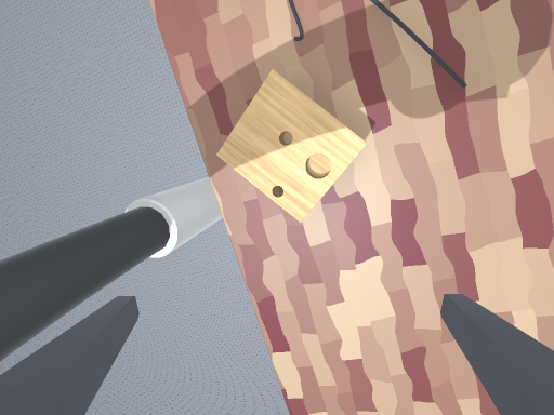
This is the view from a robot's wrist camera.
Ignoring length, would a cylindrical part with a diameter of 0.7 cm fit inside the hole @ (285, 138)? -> yes
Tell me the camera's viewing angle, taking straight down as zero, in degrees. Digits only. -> 20
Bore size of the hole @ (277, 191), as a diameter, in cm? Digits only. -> 1.2
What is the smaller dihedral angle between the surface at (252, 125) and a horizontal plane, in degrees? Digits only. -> 0
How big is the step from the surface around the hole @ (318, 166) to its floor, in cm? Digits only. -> 1.4
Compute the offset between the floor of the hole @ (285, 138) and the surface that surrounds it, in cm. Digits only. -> 2.1
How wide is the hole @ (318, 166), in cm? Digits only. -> 2.6
